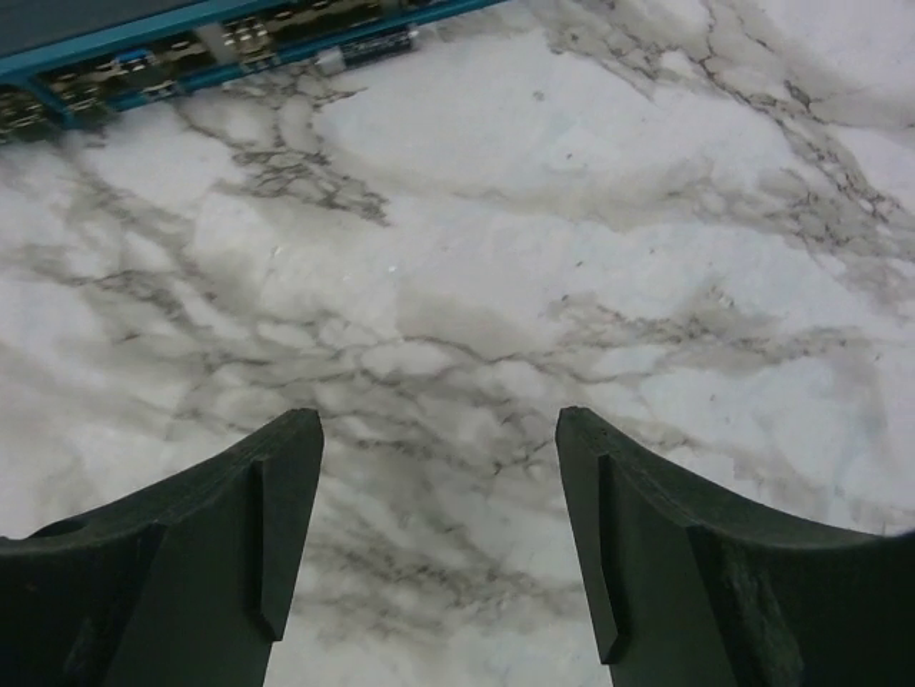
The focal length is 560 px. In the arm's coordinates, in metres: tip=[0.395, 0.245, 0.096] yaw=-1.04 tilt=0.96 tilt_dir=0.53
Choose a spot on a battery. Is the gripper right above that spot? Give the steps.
Battery: at (398, 42)
Where the gripper would land: (446, 413)
Gap right in the image ≈ -0.017 m
Gap up in the image ≈ 0.148 m
Image right, in the arm's axes = (cos(yaw), sin(yaw)) = (cos(-1.04), sin(-1.04)) = (0.506, -0.862)
Image up, in the arm's axes = (-sin(yaw), cos(yaw)) = (0.862, 0.506)
Move = gap right × image right + gap up × image up = -0.017 × (0.506, -0.862) + 0.148 × (0.862, 0.506) = (0.119, 0.090) m
Goal = tip + move = (0.395, 0.245) + (0.119, 0.090) = (0.514, 0.335) m
Distance to move = √(0.119² + 0.090²) = 0.149 m
Lined up (within 0.02 m)? 0.149 ≥ 0.02, so no
